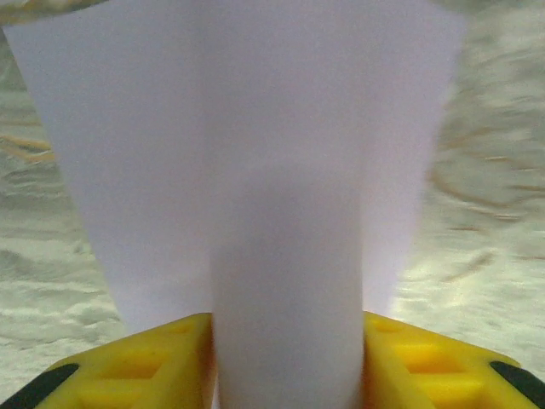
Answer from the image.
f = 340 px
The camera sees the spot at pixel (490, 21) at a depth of 0.118 m.
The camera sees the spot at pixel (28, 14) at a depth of 0.097 m.
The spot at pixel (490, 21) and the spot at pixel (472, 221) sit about 0.074 m from each other.
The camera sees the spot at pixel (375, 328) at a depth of 0.078 m.
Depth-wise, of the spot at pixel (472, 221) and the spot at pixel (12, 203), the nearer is the spot at pixel (12, 203).
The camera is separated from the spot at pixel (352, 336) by 0.074 m.
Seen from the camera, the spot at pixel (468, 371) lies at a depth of 0.060 m.
